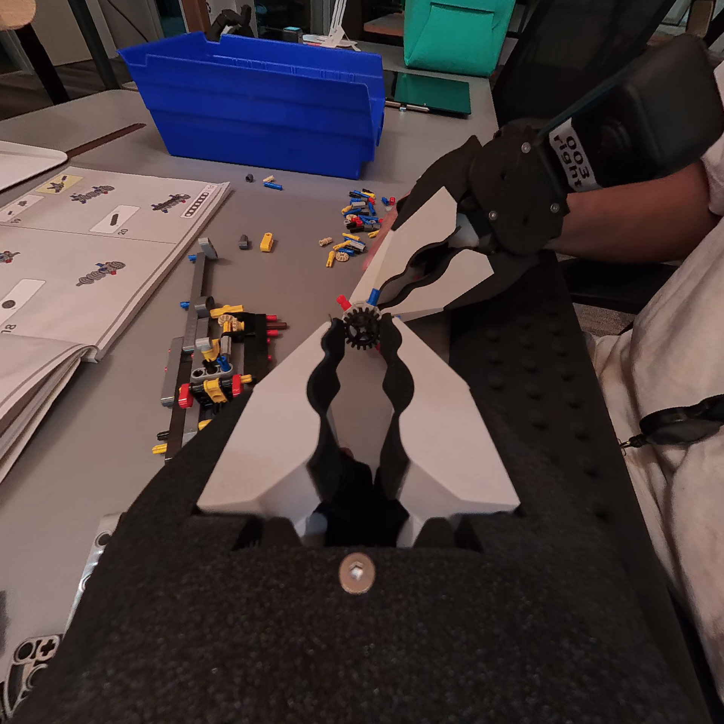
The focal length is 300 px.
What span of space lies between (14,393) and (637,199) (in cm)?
47.4

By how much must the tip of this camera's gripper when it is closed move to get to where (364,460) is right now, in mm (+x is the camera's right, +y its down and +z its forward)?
(1, 72, 26)

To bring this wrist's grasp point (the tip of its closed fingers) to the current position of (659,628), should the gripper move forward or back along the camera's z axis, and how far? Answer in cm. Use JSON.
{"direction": "back", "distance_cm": 2.9}

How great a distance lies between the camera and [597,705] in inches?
1.49

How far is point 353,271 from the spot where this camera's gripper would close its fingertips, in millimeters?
157

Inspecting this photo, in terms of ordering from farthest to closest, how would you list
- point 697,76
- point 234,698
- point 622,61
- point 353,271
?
1. point 622,61
2. point 353,271
3. point 697,76
4. point 234,698

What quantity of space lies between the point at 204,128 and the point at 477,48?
1034mm

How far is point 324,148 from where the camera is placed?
389 mm

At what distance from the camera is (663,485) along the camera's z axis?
187 mm

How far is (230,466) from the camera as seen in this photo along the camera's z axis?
0.072 m

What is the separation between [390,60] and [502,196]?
129.6 centimetres

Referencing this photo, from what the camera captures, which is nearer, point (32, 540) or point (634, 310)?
point (32, 540)

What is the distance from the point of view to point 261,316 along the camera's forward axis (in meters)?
0.233

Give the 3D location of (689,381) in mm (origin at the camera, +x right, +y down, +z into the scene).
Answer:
(203, 12, 188)

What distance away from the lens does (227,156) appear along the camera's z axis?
0.413m

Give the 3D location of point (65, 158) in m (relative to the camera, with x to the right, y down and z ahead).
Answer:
(-0.372, -0.255, 0.381)

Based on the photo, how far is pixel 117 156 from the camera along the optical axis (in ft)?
1.325

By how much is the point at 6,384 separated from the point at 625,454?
381 mm

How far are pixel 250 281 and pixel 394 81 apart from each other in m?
0.904

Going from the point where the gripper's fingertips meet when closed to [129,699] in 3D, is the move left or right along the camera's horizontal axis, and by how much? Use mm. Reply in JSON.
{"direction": "left", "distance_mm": 29}

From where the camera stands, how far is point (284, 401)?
91mm

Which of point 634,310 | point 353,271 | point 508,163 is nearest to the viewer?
point 508,163

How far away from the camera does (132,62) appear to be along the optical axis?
351 millimetres

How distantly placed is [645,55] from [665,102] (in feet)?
0.062

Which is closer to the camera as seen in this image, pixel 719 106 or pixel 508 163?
pixel 719 106

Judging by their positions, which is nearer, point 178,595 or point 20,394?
point 178,595

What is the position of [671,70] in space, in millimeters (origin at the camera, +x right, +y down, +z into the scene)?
(108, -102, 106)
